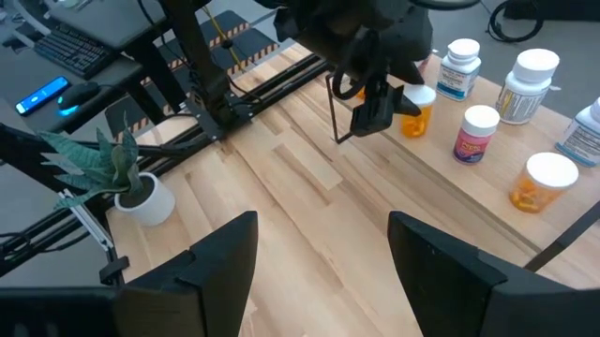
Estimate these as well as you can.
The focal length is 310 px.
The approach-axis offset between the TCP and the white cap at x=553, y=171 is 20 centimetres.
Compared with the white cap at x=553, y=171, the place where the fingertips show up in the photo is lower.
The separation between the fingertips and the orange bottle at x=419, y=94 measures 38 centimetres.
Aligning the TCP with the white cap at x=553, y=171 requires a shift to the right.
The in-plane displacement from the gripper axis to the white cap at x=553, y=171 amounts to 26 centimetres right and 6 centimetres down.
